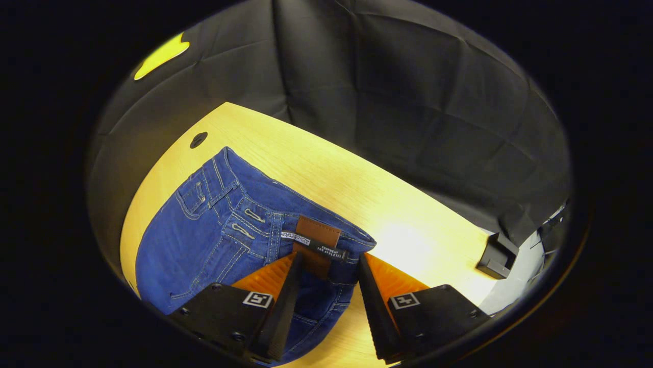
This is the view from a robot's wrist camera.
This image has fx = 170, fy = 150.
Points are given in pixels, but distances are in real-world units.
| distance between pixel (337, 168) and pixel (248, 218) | 132mm |
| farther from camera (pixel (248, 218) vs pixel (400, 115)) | pixel (400, 115) |
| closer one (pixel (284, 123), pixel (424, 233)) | pixel (424, 233) |
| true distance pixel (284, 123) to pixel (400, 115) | 413mm |
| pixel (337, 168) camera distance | 213mm |
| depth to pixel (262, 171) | 215mm |
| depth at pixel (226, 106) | 354mm |
